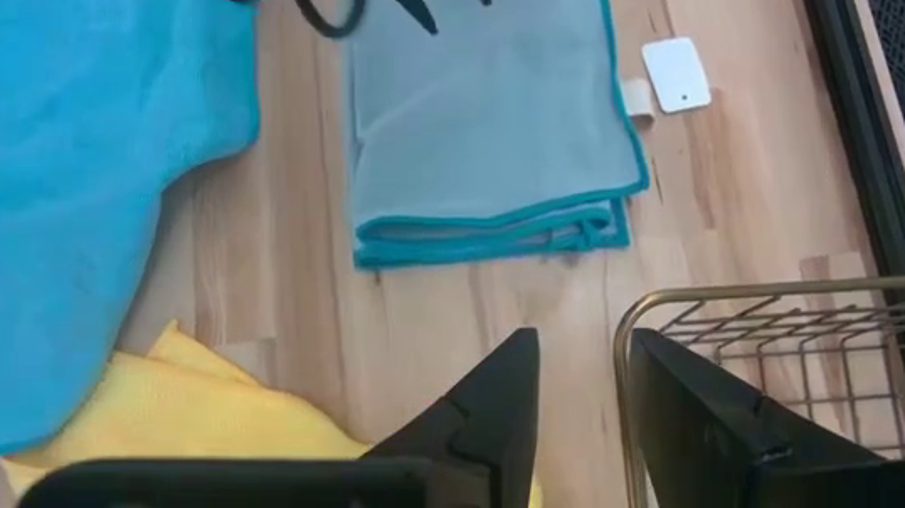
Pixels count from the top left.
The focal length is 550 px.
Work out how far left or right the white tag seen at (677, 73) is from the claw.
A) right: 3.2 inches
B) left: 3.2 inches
A
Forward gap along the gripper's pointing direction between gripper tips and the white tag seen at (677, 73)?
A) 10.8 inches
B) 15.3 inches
A
